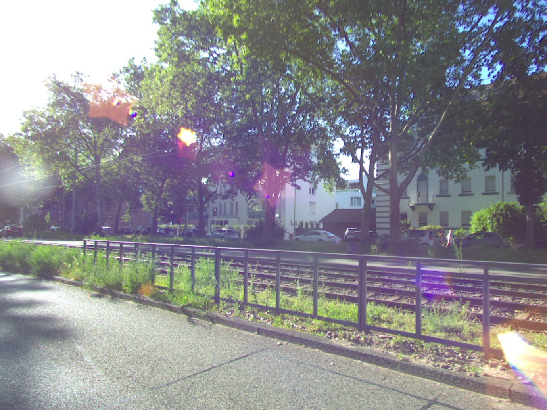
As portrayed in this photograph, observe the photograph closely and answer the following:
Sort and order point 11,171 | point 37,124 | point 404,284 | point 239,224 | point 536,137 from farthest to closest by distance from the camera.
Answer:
1. point 11,171
2. point 239,224
3. point 37,124
4. point 536,137
5. point 404,284

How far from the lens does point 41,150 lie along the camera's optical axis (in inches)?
1758

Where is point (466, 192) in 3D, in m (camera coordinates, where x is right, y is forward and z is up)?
(19.35, 38.38, 1.27)

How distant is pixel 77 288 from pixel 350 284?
7.13 metres

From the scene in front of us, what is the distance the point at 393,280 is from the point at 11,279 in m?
11.7

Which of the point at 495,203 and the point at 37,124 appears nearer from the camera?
the point at 495,203

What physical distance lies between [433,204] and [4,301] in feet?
128

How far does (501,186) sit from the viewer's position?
3598cm

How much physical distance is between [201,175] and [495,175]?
2765cm

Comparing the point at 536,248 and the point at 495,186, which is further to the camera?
the point at 495,186

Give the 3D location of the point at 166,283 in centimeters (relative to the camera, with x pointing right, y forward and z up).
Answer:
(-260, 989, -189)

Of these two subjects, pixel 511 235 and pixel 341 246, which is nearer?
pixel 341 246

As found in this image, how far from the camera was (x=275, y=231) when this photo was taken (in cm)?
3510

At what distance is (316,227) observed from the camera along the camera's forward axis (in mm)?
60370

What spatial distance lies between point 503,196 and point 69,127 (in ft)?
146

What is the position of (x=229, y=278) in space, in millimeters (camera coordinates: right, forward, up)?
(-1018, 9328, -1673)

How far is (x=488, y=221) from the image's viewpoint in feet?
112

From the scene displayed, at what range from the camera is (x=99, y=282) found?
8.57 metres

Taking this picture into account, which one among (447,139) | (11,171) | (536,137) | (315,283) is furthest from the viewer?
(11,171)

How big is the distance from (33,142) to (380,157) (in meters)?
36.7

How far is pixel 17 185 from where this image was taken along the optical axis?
72.2 m

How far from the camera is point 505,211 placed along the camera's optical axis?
1249 inches

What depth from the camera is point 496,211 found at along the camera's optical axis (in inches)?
1253
